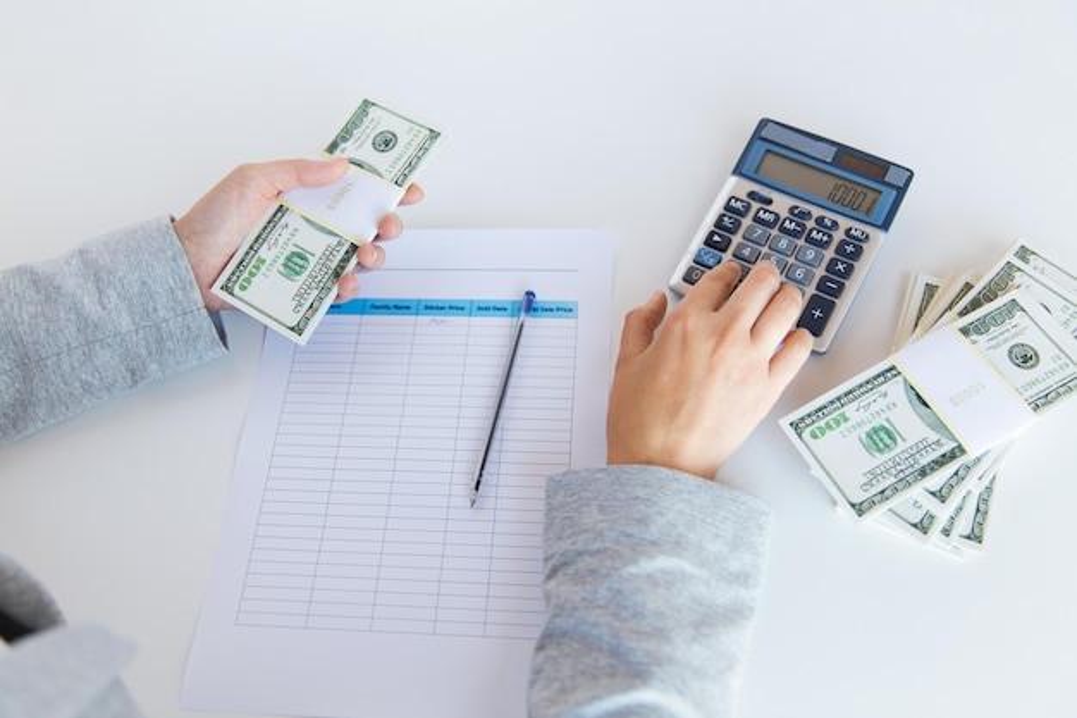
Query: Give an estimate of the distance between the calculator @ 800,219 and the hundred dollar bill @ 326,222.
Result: Approximately 29.0 centimeters.
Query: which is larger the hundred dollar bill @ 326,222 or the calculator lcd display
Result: The hundred dollar bill.
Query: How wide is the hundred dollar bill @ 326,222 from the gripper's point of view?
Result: Approximately 5.6 centimeters.
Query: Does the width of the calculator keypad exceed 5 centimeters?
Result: Yep.
